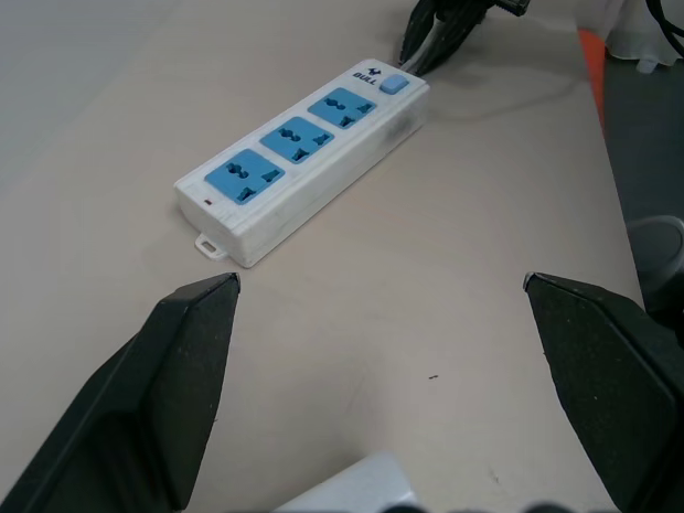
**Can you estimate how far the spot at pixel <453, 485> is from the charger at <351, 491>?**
5.2 cm

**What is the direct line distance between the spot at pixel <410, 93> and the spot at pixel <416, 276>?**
12.7 cm

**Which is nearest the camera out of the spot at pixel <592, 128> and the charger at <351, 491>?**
The charger at <351, 491>

